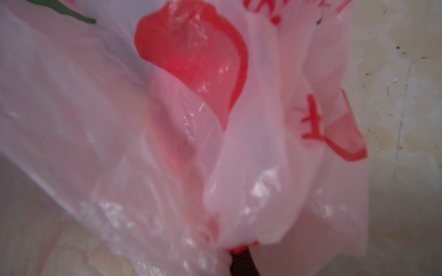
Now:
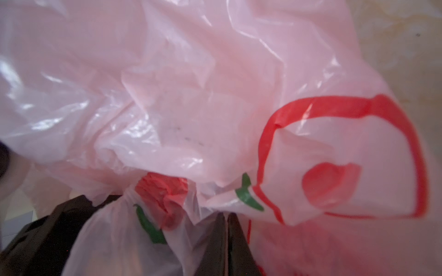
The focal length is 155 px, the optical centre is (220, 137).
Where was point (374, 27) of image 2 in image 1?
out of view
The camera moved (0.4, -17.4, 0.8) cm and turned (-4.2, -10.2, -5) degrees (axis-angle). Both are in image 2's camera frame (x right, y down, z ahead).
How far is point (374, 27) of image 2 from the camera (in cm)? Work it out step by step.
In image 1: out of view, so can't triangulate
Estimated depth ≈ 11.2 cm
